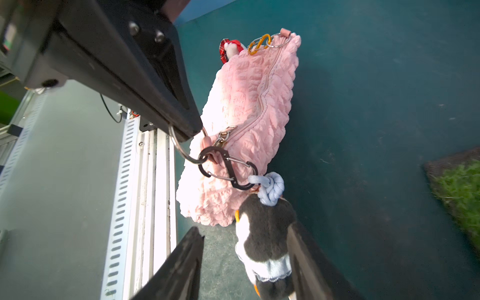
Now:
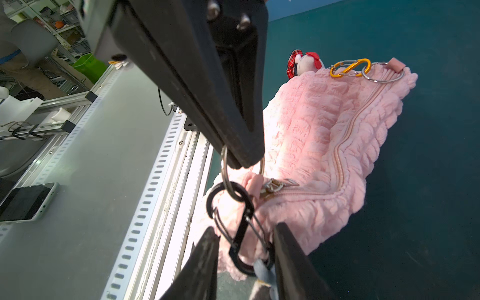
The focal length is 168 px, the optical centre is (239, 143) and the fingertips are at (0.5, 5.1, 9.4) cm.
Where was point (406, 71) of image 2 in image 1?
[292, 35]
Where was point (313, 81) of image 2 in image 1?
[238, 61]
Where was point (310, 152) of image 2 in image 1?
[247, 110]
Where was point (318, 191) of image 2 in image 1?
[248, 123]
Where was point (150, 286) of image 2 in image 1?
[147, 266]
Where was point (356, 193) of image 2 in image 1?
[271, 116]
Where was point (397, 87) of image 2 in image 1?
[288, 47]
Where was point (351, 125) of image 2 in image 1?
[267, 80]
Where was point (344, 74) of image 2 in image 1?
[257, 49]
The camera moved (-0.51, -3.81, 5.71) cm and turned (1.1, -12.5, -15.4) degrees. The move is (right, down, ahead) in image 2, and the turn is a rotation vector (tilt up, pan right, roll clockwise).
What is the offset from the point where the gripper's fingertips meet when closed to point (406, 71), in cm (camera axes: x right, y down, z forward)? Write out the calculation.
In image 1: (292, 35)
Lens distortion: small, but non-square pixels can throw off triangulation
Depth by eye ≈ 19.3 cm
Right of the camera ≈ 19.2 cm
Down from the camera ≈ -7.6 cm
Offset = (right, down, depth) − fingertips = (19.2, -7.6, 19.3) − (0.5, 5.1, 9.4) = (18.7, -12.7, 9.9) cm
Between the fingers? no
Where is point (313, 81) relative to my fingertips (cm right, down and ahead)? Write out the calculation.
In image 1: (238, 61)
Lens distortion: small, but non-square pixels can throw off triangulation
Depth by eye ≈ 22.3 cm
Right of the camera ≈ 9.8 cm
Down from the camera ≈ -7.7 cm
Offset = (right, down, depth) − fingertips = (9.8, -7.7, 22.3) − (0.5, 5.1, 9.4) = (9.3, -12.8, 12.9) cm
Between the fingers? no
